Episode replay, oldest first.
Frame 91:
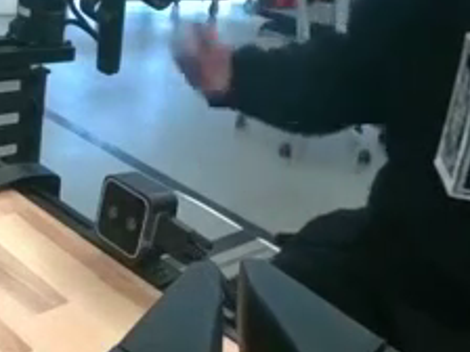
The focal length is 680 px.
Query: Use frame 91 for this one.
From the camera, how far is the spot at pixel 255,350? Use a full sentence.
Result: The spot at pixel 255,350 appears at a camera distance of 9.2 cm.
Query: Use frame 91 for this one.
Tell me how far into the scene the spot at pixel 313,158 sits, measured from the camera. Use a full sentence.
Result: The distance from the camera to the spot at pixel 313,158 is 307.3 cm.
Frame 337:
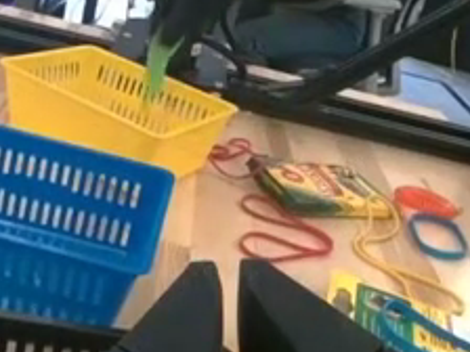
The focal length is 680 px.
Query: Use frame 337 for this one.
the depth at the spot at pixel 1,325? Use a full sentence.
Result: The estimated depth of the spot at pixel 1,325 from the camera is 24.6 cm.
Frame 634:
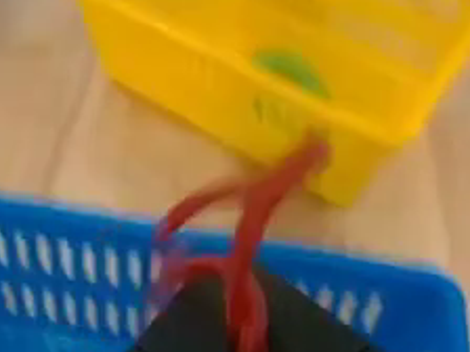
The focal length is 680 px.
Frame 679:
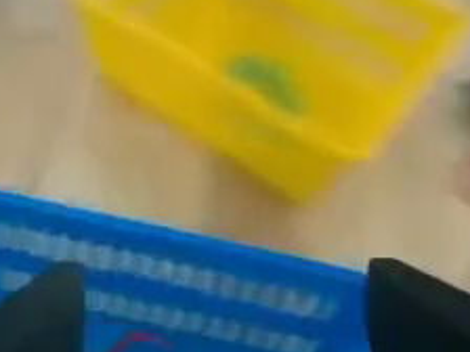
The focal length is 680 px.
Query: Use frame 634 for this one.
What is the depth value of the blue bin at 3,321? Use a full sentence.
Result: The scene depth at the blue bin at 3,321 is 22.2 cm.
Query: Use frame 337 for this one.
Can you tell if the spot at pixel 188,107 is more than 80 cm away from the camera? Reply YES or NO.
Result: NO
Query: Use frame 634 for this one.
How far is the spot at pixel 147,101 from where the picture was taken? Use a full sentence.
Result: Along the camera's viewing axis, the spot at pixel 147,101 is 30.6 cm out.
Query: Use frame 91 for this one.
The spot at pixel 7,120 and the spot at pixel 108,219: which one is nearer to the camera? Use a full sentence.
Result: In the comparison between the spot at pixel 7,120 and the spot at pixel 108,219, the closer to the camera is the spot at pixel 108,219.
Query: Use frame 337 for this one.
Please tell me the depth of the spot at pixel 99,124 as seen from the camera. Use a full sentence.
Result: The distance between the lens and the spot at pixel 99,124 is 45.7 cm.
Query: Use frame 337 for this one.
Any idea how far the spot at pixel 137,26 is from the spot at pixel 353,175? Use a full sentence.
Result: From the spot at pixel 137,26 to the spot at pixel 353,175 it is 32.0 cm.
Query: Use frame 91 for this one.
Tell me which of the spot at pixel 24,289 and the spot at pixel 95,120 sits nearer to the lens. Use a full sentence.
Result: Checking the spot at pixel 24,289 against the spot at pixel 95,120, the one with less depth is the spot at pixel 24,289.
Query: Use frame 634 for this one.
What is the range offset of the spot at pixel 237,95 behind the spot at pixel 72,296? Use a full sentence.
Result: Depth-wise, the spot at pixel 237,95 exceeds the spot at pixel 72,296 by 4.0 cm.
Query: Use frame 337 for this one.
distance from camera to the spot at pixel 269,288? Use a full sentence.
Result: The camera is separated from the spot at pixel 269,288 by 9.4 cm.
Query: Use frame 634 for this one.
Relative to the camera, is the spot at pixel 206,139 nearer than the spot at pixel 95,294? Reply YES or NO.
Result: NO
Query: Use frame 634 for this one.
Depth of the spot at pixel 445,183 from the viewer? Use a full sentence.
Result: The distance from the camera to the spot at pixel 445,183 is 29.2 cm.
